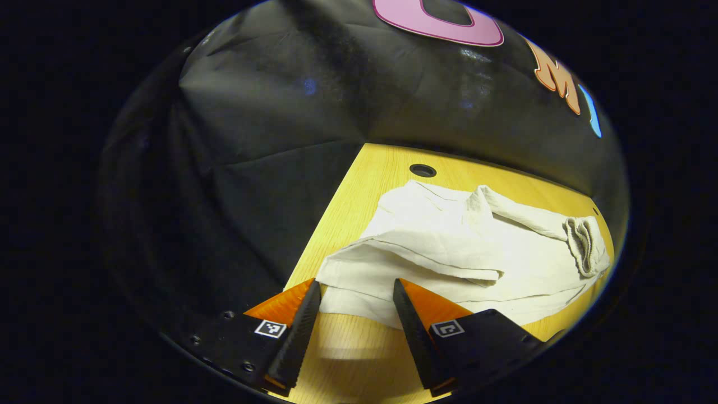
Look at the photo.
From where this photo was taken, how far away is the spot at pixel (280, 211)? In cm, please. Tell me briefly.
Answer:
About 44.6 centimeters from the camera.
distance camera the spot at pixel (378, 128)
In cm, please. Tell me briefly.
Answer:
Roughly 39.1 centimeters.
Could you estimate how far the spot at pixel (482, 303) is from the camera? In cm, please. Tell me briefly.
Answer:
About 11.8 centimeters.
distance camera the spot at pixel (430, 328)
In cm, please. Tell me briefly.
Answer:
Depth: 6.2 centimeters.
